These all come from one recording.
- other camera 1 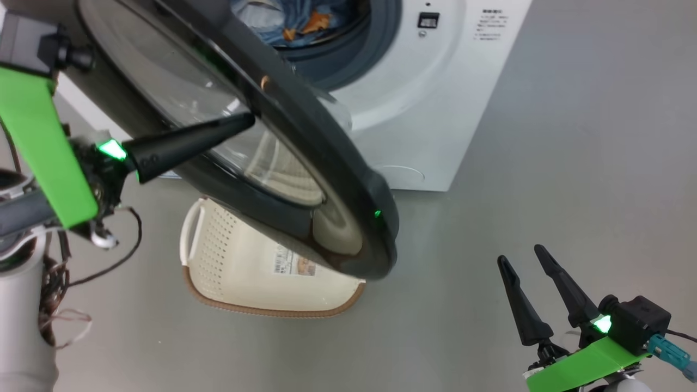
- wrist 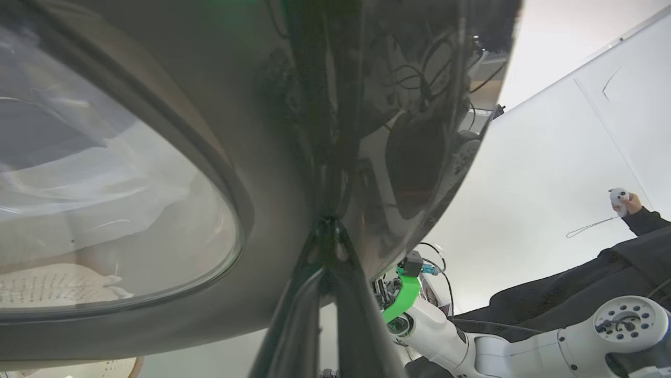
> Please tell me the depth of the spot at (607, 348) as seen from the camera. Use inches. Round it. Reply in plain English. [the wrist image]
That's 11 inches.
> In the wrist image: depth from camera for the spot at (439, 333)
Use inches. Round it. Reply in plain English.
It's 14 inches away.
